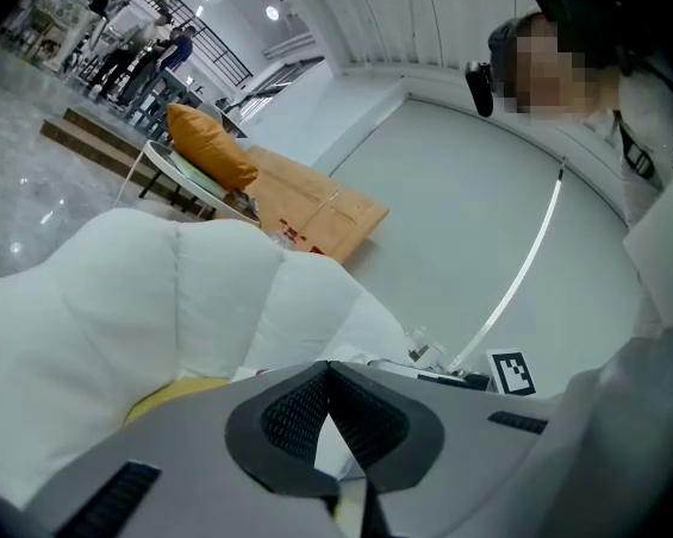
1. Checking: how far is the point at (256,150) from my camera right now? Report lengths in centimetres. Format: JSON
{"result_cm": 190.3}
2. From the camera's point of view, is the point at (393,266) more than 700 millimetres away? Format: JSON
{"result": true}
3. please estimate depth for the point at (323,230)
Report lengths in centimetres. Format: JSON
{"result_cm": 123.6}
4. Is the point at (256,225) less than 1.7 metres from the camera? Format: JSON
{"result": true}
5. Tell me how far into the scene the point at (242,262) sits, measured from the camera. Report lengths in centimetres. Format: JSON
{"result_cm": 35.1}
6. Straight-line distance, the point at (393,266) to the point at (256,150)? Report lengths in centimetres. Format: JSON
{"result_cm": 210.9}
